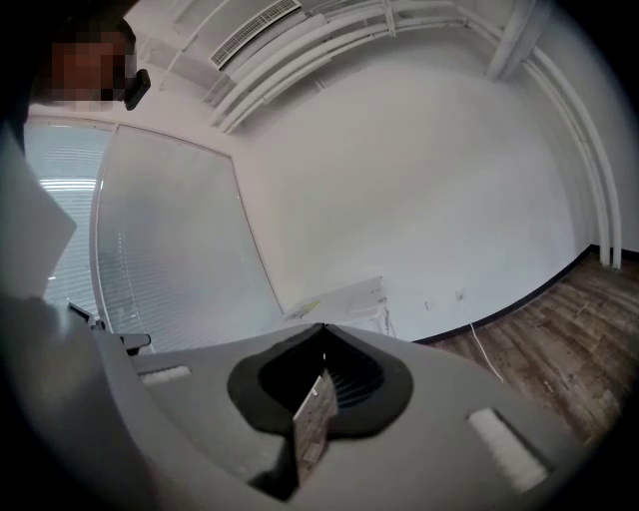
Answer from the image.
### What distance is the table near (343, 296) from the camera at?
Roughly 96.1 cm

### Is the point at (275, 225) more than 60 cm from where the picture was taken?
Yep

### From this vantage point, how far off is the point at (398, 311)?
Roughly 97.1 cm

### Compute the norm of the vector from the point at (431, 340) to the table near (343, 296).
Roughly 73.5 cm

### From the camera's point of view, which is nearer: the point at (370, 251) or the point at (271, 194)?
The point at (370, 251)

